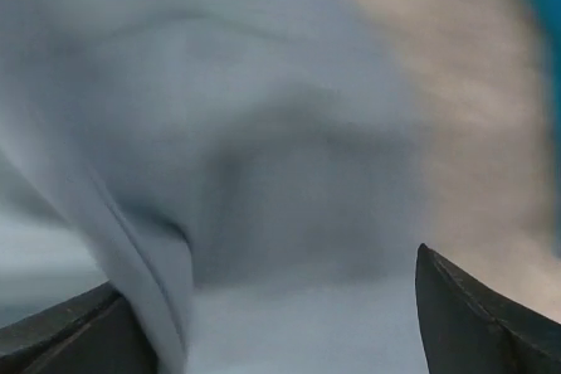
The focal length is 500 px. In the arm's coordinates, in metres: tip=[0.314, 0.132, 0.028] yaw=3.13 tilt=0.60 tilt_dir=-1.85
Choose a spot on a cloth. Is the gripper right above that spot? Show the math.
Cloth: pixel (185, 126)
Where the gripper would land: (292, 240)
Error right in the picture ≈ -0.031 m
Error up in the picture ≈ 0.040 m
Picture right, in the arm's axes = (cos(yaw), sin(yaw)) = (cos(3.13), sin(3.13)) = (-1.000, 0.012)
Picture up, in the arm's axes = (-sin(yaw), cos(yaw)) = (-0.012, -1.000)
Move = error right × picture right + error up × picture up = -0.031 × (-1.000, 0.012) + 0.040 × (-0.012, -1.000) = (0.031, -0.040) m
Goal = tip + move = (0.314, 0.132) + (0.031, -0.040) = (0.345, 0.092) m
Length of the move = √(0.031² + (-0.040)²) = 0.051 m
Lined up (within 0.02 m)? 0.051 ≥ 0.02, so no
